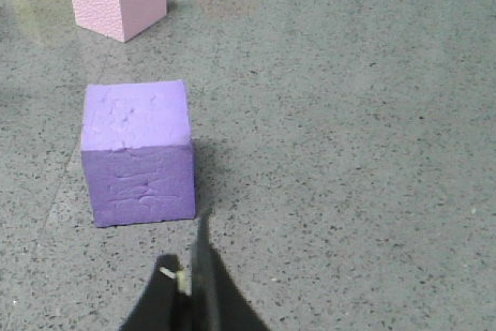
30 mm: is the textured purple cube at (136, 141) wider than that? Answer in JSON. Answer: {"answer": true}
What's the distance to the textured purple cube at (136, 141) from the camera position in mm? Answer in JSON. Answer: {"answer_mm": 272}
